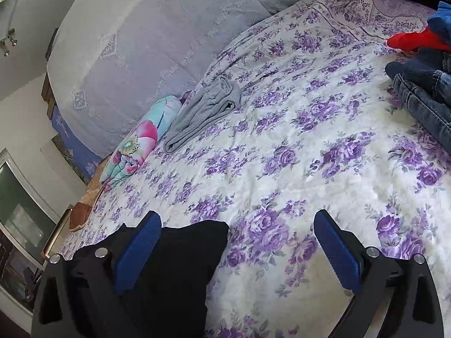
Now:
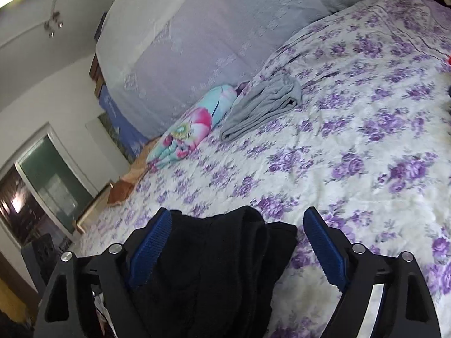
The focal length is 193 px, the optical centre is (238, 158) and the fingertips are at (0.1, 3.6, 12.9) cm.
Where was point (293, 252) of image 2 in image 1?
[226, 249]
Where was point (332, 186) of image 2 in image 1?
[264, 180]
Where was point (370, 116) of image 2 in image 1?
[303, 107]
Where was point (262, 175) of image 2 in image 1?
[200, 179]
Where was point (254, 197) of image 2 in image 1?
[192, 201]
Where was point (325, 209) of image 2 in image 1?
[258, 204]
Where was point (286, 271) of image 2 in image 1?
[222, 270]
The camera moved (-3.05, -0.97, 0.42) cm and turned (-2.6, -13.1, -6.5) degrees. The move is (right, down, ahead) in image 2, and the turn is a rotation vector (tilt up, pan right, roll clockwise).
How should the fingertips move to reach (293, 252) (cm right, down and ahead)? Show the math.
Same point in image 1: (226, 249)
Lens distortion: too large to triangulate
Depth ≈ 15.3 cm
Right of the camera ≈ 5.0 cm
Down from the camera ≈ 8.4 cm
Offset = (right, down, depth) − fingertips = (5.0, 8.4, 15.3) − (0.1, 3.6, 12.9) = (4.9, 4.8, 2.4) cm
Is that point where the fingertips would close? no
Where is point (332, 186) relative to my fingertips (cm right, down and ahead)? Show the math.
Same point in image 1: (264, 180)
Lens distortion: too large to triangulate
Depth ≈ 18.8 cm
Right of the camera ≈ 10.1 cm
Down from the camera ≈ 3.0 cm
Offset = (right, down, depth) − fingertips = (10.1, 3.0, 18.8) − (0.1, 3.6, 12.9) = (10.0, -0.6, 5.9) cm
Is that point where the fingertips would close? no
